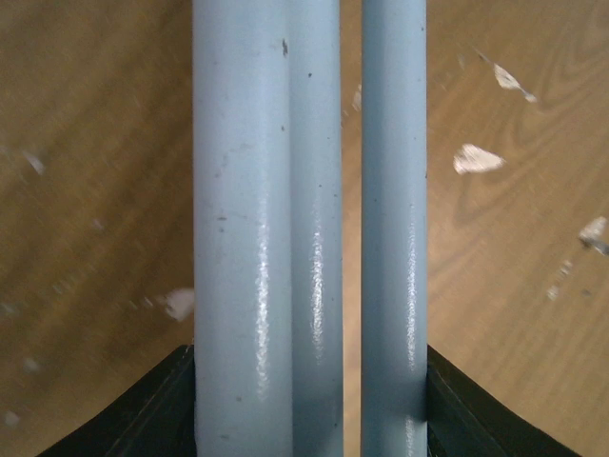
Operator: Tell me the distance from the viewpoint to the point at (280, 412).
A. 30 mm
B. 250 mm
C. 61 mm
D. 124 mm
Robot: C
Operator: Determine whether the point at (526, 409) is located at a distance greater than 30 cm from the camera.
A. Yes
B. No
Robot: B
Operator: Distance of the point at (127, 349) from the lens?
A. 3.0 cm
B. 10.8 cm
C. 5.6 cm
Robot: B
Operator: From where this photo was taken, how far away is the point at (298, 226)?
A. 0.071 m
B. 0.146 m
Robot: A
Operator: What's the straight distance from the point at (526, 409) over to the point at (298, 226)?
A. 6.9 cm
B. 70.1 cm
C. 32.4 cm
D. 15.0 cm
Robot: D
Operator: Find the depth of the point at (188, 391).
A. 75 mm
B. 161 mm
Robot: A
